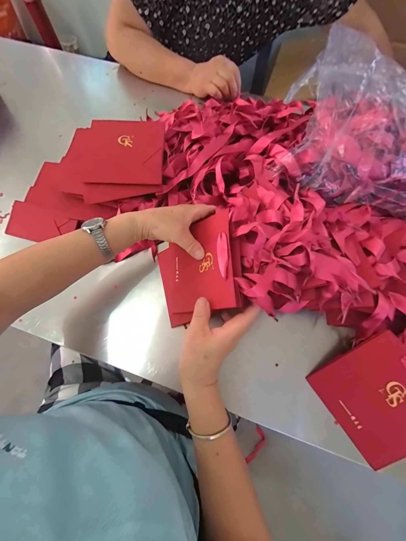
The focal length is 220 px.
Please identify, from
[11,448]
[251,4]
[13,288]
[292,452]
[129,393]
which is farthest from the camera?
[292,452]

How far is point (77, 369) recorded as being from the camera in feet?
1.680

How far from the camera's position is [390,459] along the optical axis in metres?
0.306

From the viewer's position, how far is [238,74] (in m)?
0.503

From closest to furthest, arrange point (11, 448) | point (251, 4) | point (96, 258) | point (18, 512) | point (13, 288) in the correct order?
point (18, 512)
point (11, 448)
point (13, 288)
point (96, 258)
point (251, 4)

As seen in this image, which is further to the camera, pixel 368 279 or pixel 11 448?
pixel 368 279

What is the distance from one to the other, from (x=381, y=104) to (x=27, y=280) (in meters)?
0.547

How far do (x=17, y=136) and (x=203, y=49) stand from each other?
0.564 meters

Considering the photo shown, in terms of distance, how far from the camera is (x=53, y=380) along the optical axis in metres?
0.497

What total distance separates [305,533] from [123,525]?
1.138 metres

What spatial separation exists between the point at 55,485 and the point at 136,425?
0.138m

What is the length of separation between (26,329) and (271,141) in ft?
1.819

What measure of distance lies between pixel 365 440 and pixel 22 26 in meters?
1.925

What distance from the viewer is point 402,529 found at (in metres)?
0.886

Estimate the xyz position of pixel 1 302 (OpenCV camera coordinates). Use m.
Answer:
(-0.233, 0.037, 0.259)

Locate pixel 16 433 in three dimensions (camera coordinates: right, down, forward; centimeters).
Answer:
(-17.8, 15.6, 21.3)

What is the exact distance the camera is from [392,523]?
3.009 ft

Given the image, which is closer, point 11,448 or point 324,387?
point 11,448

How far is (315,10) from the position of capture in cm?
61.0

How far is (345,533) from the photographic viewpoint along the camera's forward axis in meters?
0.969

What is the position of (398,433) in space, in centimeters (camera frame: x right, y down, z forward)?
(26.6, 22.2, 30.4)

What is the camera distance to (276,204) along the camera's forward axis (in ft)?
1.124

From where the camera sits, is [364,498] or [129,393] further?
[364,498]
